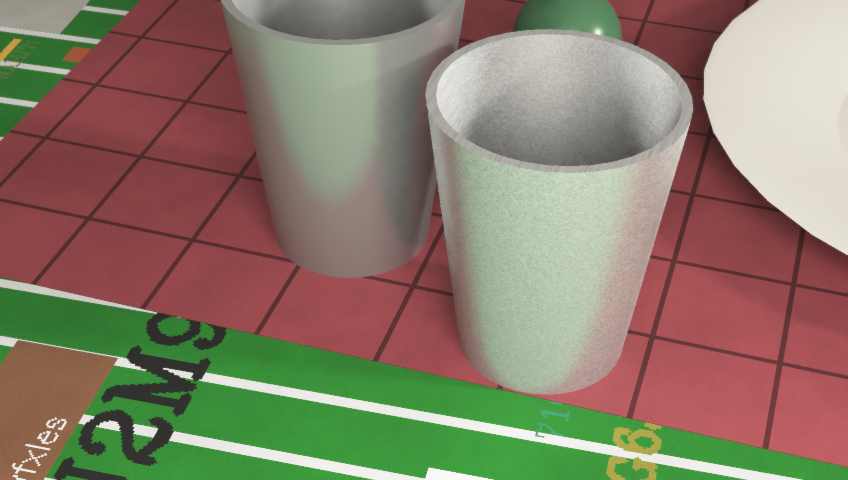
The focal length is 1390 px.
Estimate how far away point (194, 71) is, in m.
0.56
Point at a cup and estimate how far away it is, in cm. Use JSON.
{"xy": [551, 224], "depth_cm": 36.9}
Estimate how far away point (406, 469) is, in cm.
39.6
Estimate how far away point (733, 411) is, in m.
0.41
